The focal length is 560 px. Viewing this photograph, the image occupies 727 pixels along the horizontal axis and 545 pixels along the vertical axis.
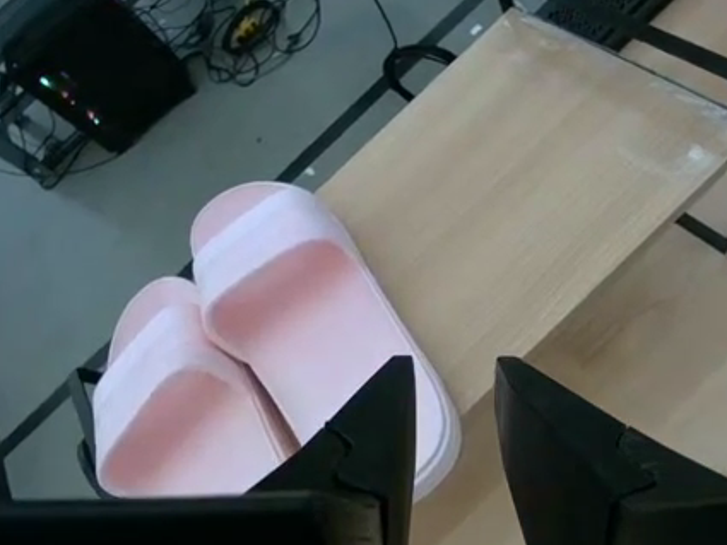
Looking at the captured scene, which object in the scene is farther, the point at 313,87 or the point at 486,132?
the point at 313,87

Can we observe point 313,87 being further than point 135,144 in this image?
No

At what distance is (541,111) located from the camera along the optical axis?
352mm

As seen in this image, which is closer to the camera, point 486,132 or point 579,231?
point 579,231

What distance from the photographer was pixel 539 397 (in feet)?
0.270

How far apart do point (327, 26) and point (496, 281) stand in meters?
2.060

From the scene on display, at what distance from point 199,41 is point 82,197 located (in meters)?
0.820

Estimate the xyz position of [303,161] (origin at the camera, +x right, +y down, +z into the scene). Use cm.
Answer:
(-19.7, -37.2, 188.1)

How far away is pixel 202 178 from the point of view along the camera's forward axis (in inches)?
81.79

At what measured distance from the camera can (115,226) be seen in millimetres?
2189

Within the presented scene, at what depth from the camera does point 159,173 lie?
221.1cm

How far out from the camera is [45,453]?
6.028 ft

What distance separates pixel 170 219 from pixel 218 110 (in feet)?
1.601

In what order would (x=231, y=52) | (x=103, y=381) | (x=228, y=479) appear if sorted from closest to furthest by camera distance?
(x=228, y=479) → (x=103, y=381) → (x=231, y=52)

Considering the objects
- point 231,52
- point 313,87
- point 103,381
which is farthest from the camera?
point 231,52

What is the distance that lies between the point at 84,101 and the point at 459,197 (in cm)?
224.3

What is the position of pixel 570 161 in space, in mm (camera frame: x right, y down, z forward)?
(126, -67, 328)

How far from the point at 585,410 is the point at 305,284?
254 millimetres

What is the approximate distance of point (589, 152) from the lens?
0.325 meters

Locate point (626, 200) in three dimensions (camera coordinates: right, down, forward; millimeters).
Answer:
(149, -41, 303)

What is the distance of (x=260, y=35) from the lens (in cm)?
229.9

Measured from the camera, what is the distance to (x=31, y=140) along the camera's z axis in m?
2.563

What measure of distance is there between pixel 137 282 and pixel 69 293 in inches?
13.57
